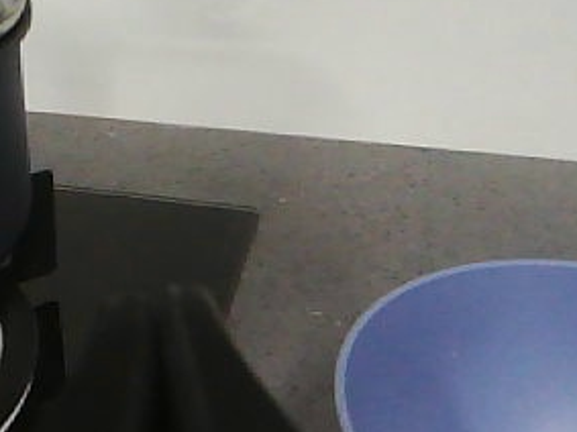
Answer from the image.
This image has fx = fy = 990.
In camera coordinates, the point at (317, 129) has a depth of 24 in.
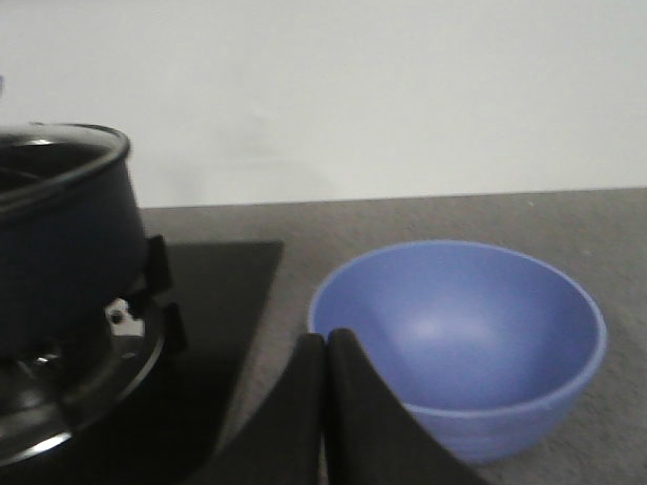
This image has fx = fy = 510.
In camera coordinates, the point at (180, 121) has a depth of 22 in.
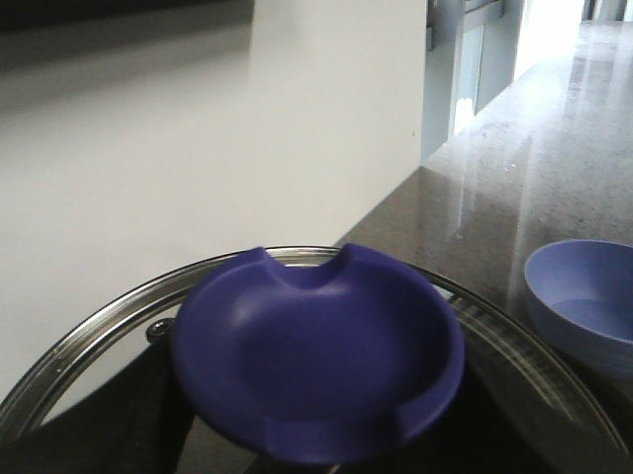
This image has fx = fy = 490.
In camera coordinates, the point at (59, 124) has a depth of 12 in.
